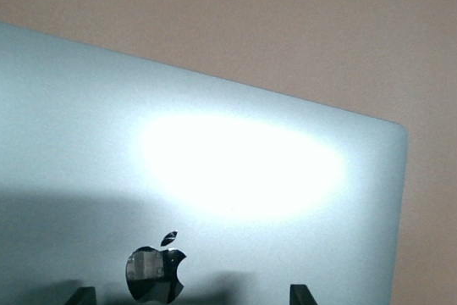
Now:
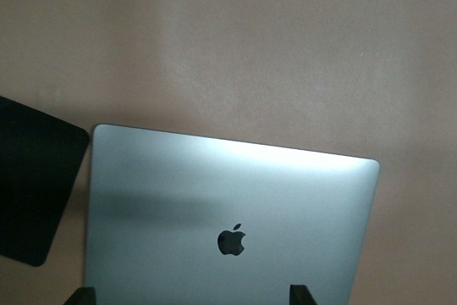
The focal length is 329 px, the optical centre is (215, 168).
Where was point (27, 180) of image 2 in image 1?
out of view
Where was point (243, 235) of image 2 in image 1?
[181, 256]
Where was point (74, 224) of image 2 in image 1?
out of view
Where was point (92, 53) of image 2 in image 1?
out of view
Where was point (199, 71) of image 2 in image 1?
out of view
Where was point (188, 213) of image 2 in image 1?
[60, 207]
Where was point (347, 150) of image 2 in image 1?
[354, 103]
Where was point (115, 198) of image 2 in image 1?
out of view
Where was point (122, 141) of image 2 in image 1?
out of view
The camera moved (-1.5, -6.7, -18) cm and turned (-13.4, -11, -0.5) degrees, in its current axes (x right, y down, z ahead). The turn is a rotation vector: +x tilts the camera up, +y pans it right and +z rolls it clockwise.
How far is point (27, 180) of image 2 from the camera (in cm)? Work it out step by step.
Same point in image 1: out of view, so can't triangulate
Depth ≈ 33.5 cm
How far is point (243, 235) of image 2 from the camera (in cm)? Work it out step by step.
Same point in image 1: (181, 256)
Lens distortion: small
Corrected for the turn = (181, 256) rotated by (13.4, 11, 0.5) degrees = (244, 177)
Parallax in y = 177 - 235 = -58 px
Pixels from centre = 177 - 168 = 9 px
Depth = (focal length * move down - pixels from centre * move ahead) / parallax = (329 * (-6.7) - 9 * (-18)) / (-58) = (-2204.3 - (-162)) / (-58) = -2042.3 / (-58) = 35.2 cm
